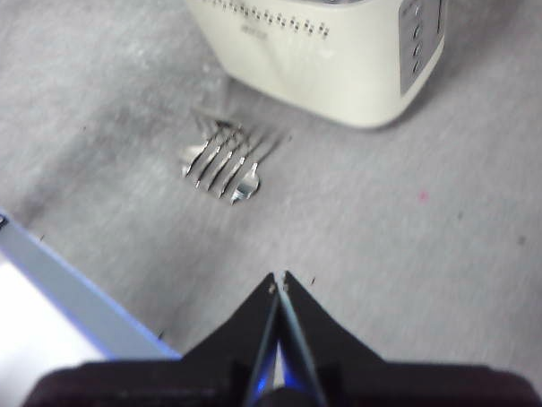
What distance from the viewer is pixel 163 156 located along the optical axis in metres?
0.505

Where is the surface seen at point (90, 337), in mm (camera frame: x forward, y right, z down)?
(442, -194, 145)

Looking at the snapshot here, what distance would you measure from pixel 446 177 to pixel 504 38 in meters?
0.177

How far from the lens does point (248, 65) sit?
43.8 centimetres

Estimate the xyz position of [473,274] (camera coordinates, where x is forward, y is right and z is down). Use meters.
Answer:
(0.348, 0.176, 0.062)

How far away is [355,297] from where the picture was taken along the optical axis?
370mm

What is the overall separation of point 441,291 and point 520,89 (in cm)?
22.3

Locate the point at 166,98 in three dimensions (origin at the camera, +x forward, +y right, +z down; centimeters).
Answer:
(54.4, -14.0, -14.1)

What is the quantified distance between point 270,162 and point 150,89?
8.77 inches

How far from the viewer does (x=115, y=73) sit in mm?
593

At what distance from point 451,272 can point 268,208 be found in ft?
0.620

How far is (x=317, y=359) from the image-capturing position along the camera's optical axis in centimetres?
8.0

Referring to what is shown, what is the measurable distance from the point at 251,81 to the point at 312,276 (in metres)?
0.235

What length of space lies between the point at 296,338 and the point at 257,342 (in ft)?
0.034

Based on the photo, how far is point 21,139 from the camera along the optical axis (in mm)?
597

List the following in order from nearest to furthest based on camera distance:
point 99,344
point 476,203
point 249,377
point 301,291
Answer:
point 249,377
point 301,291
point 476,203
point 99,344

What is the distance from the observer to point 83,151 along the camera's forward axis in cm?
54.9

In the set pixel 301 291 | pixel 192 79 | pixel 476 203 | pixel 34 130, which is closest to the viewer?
pixel 301 291

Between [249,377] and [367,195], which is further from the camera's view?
[367,195]

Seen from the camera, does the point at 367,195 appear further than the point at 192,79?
No

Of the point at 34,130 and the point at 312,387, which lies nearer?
the point at 312,387

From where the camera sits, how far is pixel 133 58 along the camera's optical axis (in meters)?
0.595

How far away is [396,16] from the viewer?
0.301m
